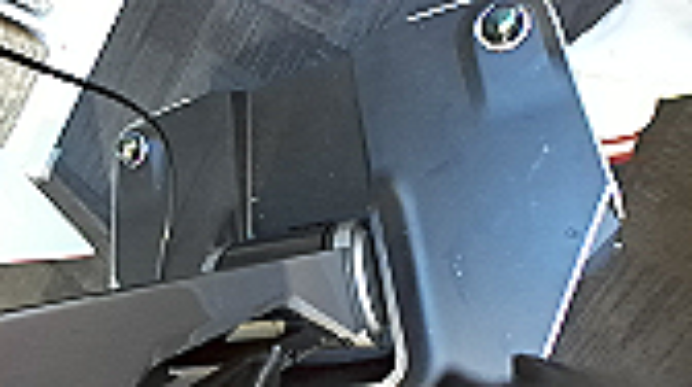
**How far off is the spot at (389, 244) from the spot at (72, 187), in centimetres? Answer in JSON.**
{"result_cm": 96.8}

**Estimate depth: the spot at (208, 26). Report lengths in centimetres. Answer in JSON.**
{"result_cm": 85.5}

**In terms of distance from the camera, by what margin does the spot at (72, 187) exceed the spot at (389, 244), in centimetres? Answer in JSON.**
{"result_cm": 57.8}

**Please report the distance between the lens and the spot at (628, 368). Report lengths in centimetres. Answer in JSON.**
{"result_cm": 54.8}

